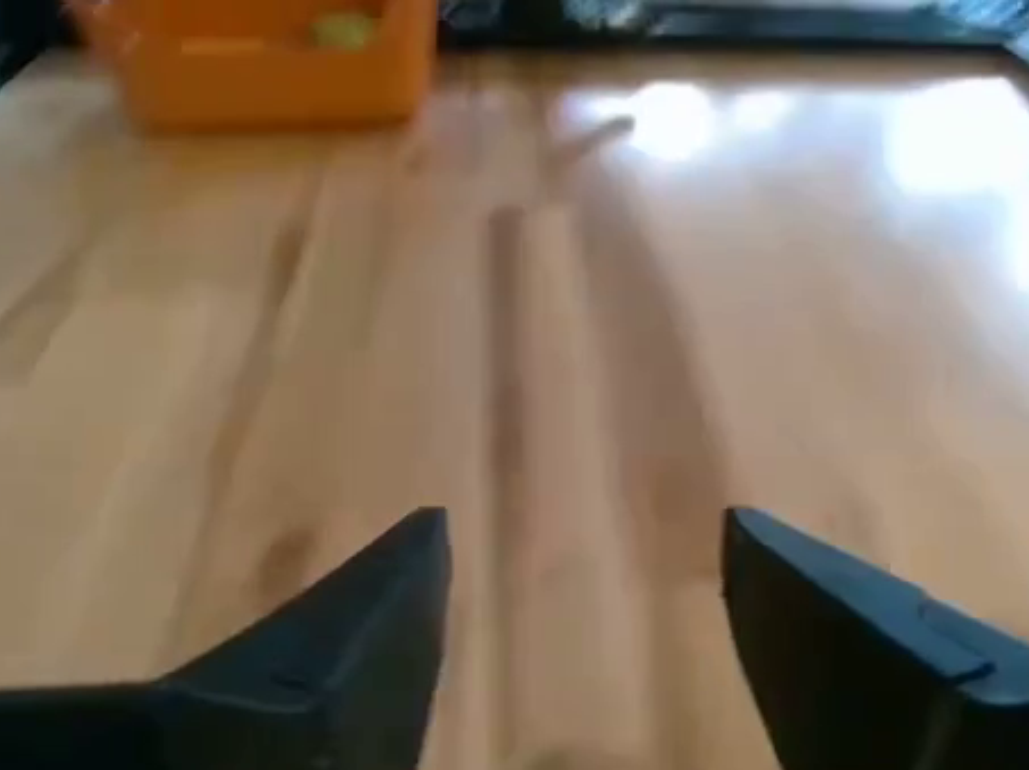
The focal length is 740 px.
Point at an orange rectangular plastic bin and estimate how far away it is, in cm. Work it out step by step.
Pixel: (219, 64)
Endpoints: (107, 64), (430, 64)
Span in pixels = 430 − 107 = 323 px
Physical span ≈ 17.7 cm
Distance = focal length × physical span / span in pixels = 740 × 17.7 / 323 = 40.6 cm
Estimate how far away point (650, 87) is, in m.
0.51
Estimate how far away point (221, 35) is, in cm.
49.8
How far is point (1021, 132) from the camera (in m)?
0.48
